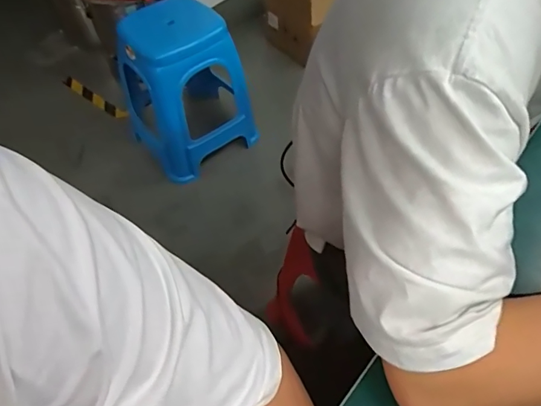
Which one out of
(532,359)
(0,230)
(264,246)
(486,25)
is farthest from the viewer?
(264,246)

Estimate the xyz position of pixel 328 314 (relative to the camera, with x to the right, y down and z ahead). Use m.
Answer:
(0.147, 0.287, 1.136)

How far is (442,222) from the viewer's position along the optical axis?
284mm

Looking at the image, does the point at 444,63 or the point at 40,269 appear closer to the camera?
the point at 40,269

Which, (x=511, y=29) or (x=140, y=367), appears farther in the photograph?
(x=511, y=29)

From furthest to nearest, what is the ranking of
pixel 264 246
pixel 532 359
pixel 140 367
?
pixel 264 246
pixel 532 359
pixel 140 367

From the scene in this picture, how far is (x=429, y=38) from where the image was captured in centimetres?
27.3

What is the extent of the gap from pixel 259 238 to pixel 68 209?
1172mm

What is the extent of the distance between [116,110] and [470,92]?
5.564 ft

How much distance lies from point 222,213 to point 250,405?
3.850 feet

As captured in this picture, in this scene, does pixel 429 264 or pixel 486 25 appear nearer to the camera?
pixel 486 25

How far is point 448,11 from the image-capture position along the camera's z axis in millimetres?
266

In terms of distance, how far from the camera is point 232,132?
1.488 metres

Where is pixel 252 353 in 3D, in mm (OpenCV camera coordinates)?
(-12, 100, 290)

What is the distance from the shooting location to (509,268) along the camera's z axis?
0.304 meters

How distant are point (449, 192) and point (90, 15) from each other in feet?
5.794

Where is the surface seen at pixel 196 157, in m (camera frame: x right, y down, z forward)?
(-0.256, -0.157, 1.484)

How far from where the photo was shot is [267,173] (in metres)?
1.502

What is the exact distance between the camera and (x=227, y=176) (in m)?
1.526

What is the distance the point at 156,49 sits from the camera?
1.258 m

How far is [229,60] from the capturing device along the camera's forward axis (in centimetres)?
137.2

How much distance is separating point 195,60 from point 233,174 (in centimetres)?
43.1

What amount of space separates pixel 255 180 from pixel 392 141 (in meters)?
1.202
